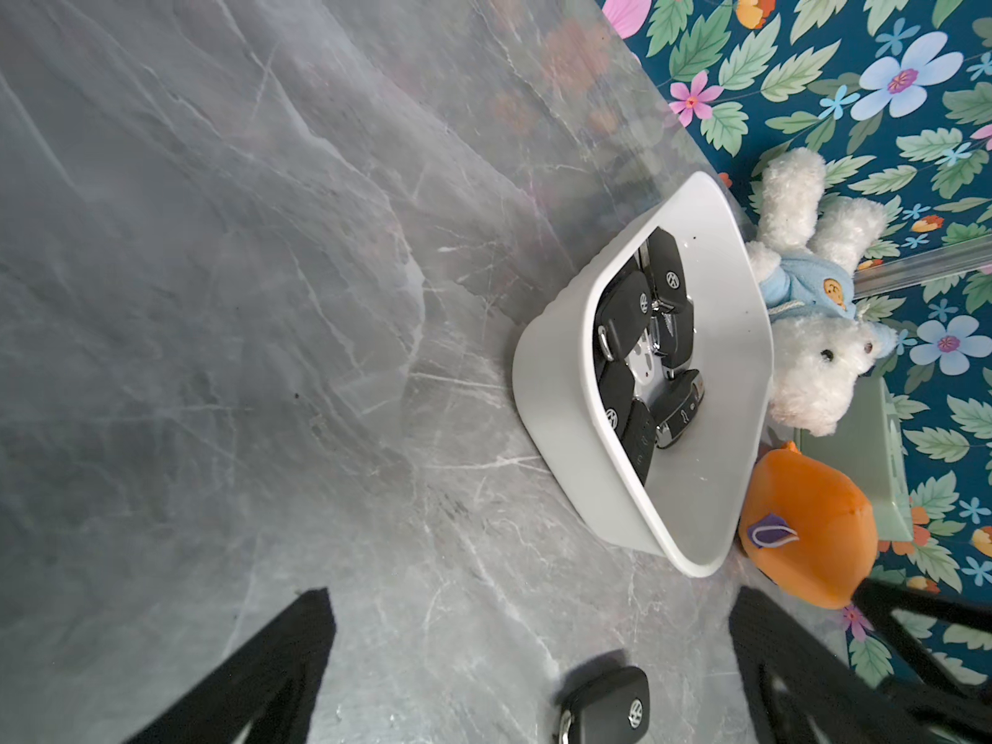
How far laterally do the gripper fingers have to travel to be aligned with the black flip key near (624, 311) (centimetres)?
Right 5.1 centimetres.
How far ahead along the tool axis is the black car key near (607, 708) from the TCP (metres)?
~0.057 metres.
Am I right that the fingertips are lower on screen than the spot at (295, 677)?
No.
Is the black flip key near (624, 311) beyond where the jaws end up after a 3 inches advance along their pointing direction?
Yes.
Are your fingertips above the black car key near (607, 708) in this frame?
Yes.
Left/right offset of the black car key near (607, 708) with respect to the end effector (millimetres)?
Right 35 millimetres.
